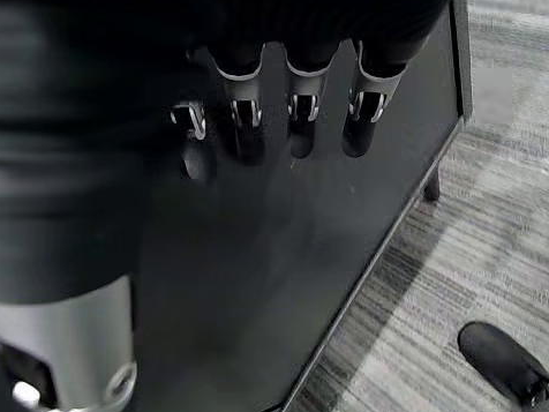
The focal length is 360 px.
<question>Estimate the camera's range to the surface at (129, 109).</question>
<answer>0.063 m.</answer>
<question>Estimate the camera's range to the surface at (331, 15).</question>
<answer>0.070 m.</answer>
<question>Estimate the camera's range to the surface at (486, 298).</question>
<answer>0.533 m.</answer>
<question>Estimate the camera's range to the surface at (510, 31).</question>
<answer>0.646 m.</answer>
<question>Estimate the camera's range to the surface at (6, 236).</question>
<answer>0.061 m.</answer>
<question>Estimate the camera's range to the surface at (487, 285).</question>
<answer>0.538 m.</answer>
